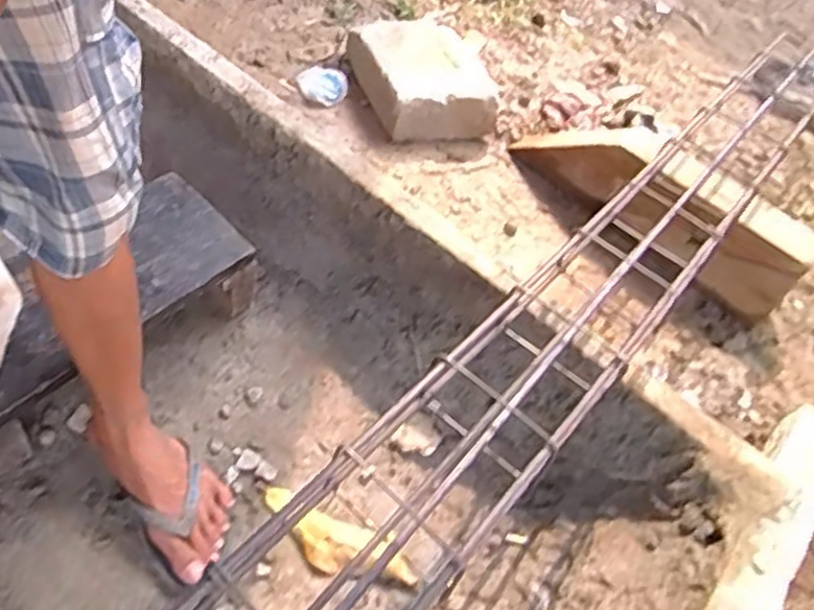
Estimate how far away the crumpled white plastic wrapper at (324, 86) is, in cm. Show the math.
Edge pixels: (295, 85), (348, 85)
True size ~ 10.2 cm
Apparent size = 348 - 295 = 53 px
Focal length ~ 710 px
Distance from the camera = focal length * true size / apparent size = 710 * 10.2 / 53 = 136.6 cm
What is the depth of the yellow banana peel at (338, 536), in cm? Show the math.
Edge pixels: (267, 507), (414, 573)
True size ~ 20.2 cm
Apparent size = sqrt((414 - 267)**2 + (573 - 507)**2) = 161 px
Distance from the camera = focal length * true size / apparent size = 710 * 20.2 / 161 = 89.1 cm
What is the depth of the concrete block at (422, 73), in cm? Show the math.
Edge pixels: (357, 82), (496, 82)
True size ~ 26.2 cm
Apparent size = 496 - 357 = 139 px
Distance from the camera = focal length * true size / apparent size = 710 * 26.2 / 139 = 133.8 cm
